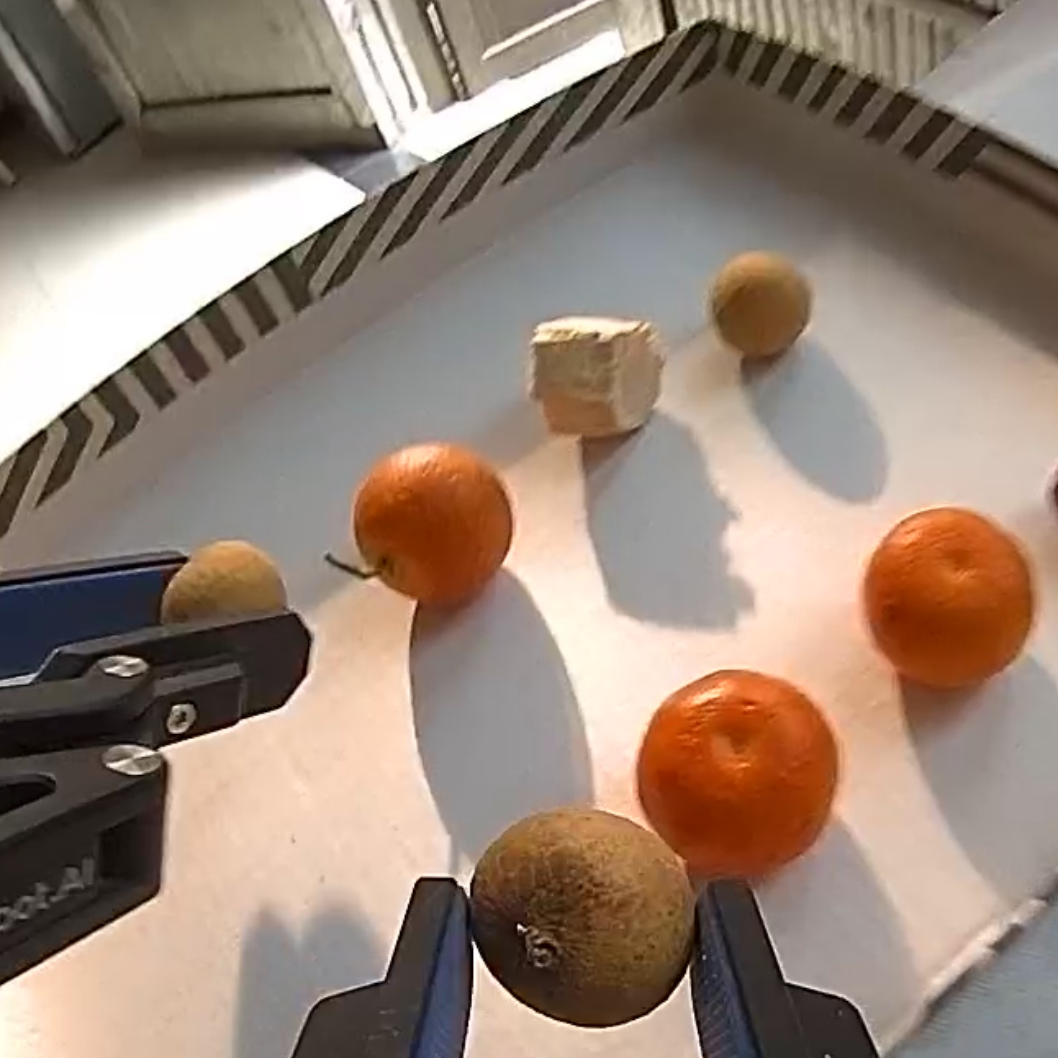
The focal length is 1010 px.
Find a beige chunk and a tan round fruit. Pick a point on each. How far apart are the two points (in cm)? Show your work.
Beige chunk: at (595, 369), depth ≈ 20.5 cm
Tan round fruit: at (575, 895), depth ≈ 10.9 cm
Offset in the image plane ≈ 8.6 cm
Depth offset = 20.5 - 10.9 = 9.6 cm
Total distance = √(offset in the image plane² + depth offset²) = √(8.6² + 9.6²) = 12.9 cm
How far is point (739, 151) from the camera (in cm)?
26.4
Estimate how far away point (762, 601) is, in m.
0.196
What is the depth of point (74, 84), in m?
2.013
